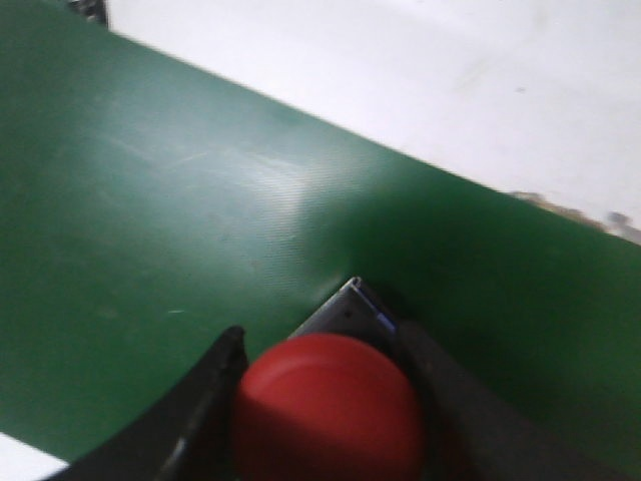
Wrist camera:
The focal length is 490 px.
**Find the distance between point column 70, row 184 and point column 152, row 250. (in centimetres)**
3.7

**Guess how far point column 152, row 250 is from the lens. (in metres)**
0.175

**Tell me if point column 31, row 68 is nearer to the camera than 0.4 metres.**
yes

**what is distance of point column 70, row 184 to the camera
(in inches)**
6.9

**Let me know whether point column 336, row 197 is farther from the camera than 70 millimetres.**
yes

